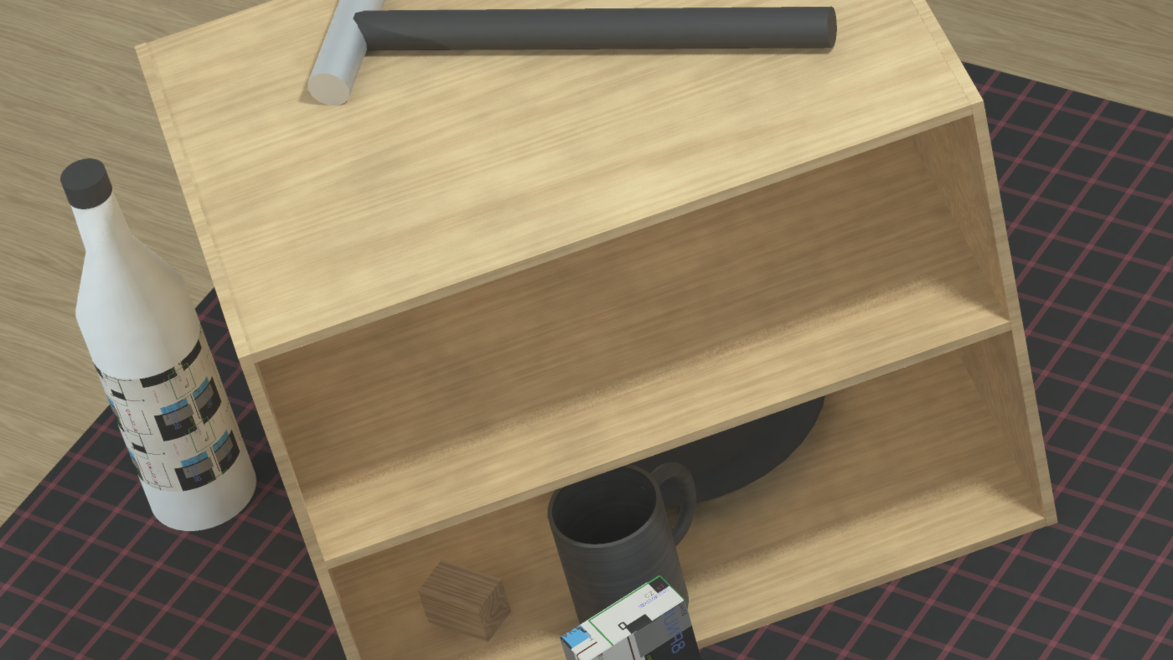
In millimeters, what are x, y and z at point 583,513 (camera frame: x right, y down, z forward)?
(-2, 119, 2716)

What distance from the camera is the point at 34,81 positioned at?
4811mm

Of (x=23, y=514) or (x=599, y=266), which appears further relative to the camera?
(x=23, y=514)

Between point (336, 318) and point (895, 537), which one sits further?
point (895, 537)

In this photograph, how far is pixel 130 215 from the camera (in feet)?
15.12

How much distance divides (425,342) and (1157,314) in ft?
1.69

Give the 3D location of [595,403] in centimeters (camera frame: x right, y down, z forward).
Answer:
(0.6, 4.6, 261.8)

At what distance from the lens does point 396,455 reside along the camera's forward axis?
262.0cm

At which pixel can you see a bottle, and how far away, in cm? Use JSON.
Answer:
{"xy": [155, 366], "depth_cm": 277.1}

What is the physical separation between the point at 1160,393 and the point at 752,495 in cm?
28.1

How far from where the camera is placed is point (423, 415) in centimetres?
264.1

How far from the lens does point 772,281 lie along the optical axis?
266.5 centimetres

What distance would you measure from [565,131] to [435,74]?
110mm

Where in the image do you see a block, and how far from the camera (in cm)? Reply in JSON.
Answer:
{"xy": [464, 600], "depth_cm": 272.7}

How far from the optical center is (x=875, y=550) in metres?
2.73

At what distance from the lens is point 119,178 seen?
4657 mm

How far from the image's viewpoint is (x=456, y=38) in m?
2.59

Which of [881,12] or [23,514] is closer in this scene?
[881,12]

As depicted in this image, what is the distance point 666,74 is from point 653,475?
0.953 feet
